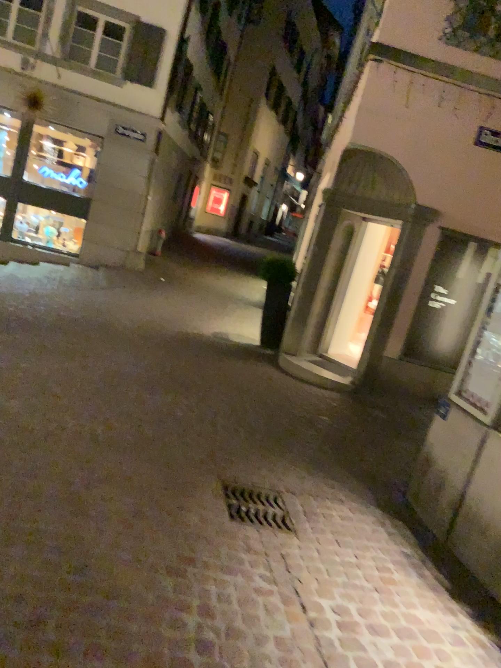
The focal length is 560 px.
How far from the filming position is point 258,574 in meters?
2.48

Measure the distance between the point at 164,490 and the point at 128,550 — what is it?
0.70 metres

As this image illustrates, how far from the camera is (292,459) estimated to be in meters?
4.09

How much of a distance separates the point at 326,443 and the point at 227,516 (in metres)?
1.76

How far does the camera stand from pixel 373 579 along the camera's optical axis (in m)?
2.70

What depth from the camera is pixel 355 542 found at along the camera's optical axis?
120 inches

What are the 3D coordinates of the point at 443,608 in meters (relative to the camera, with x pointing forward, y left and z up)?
(2.59, -0.90, -1.31)

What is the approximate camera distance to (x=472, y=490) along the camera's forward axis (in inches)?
126

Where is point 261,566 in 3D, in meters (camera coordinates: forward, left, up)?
(2.56, -0.05, -1.10)

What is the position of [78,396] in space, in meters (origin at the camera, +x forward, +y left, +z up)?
(4.25, 1.31, -0.54)

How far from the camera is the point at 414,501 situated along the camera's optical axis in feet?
12.2

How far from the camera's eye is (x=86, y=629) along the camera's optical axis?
1.84 metres

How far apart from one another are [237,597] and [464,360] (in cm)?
219

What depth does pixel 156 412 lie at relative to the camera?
4.34 metres

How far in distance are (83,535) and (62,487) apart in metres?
0.44

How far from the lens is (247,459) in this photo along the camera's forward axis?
3.90 meters
